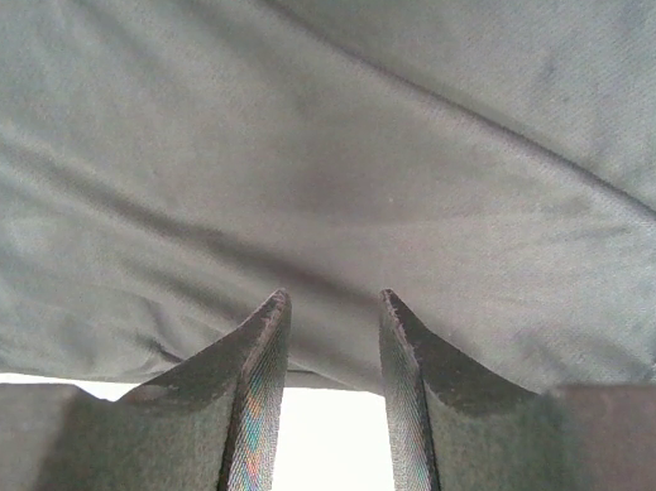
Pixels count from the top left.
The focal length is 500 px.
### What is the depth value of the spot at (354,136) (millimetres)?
176 millimetres

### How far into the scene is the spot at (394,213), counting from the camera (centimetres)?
19.0 centimetres

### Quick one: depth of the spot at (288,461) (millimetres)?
267 millimetres

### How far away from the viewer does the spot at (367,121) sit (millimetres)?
173 millimetres

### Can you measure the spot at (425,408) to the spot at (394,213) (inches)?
5.0 inches

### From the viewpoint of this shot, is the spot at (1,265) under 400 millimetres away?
Yes

